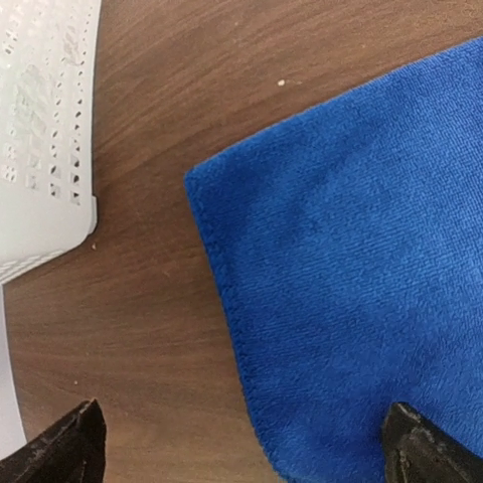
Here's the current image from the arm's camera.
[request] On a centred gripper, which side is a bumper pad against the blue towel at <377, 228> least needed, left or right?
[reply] left
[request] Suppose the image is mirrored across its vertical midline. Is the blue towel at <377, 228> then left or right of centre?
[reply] left
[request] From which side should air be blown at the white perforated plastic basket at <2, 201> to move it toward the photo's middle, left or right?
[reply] left
